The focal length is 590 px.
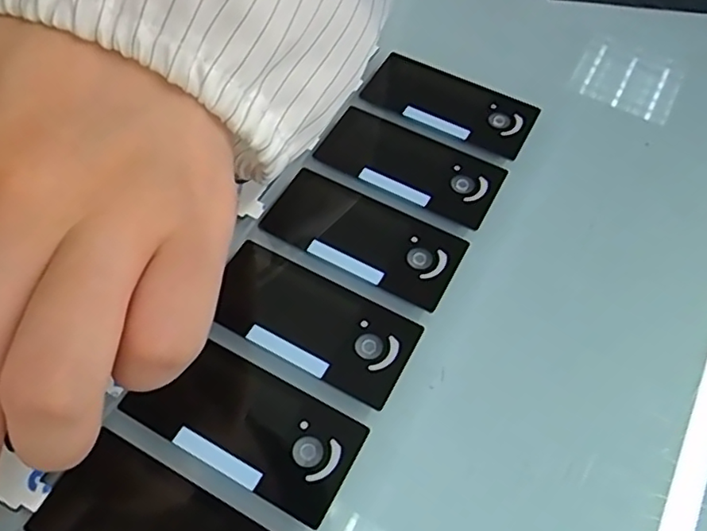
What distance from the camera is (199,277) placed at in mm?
127

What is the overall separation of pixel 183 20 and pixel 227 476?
10.9 centimetres

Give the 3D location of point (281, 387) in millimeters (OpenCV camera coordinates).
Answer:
(-19, 32, 156)

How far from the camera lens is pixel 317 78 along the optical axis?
16.2 centimetres

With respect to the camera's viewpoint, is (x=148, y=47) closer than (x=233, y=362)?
Yes

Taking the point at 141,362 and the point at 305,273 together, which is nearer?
the point at 141,362

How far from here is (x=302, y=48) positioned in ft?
0.52

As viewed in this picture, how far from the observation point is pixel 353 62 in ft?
0.55

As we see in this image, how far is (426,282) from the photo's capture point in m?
0.17

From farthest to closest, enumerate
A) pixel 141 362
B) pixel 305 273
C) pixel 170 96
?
pixel 305 273, pixel 170 96, pixel 141 362

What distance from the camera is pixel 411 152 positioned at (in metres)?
0.20

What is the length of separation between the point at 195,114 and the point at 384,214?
0.222 ft

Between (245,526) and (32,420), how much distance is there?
59 mm

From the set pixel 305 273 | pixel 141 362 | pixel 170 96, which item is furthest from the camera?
pixel 305 273

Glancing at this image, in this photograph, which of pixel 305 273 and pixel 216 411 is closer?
pixel 216 411

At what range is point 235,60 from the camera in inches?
5.66

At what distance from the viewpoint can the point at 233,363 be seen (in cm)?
15.9

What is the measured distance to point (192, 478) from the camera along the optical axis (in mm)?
144

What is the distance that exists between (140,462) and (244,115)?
0.297 feet

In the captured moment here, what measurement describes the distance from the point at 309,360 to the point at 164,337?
0.05 metres

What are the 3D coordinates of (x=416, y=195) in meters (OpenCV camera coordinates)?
(0.020, -0.022, 0.189)

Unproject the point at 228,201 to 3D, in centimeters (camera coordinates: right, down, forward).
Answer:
(-3.0, -1.5, 13.9)

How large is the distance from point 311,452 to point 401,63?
0.15m
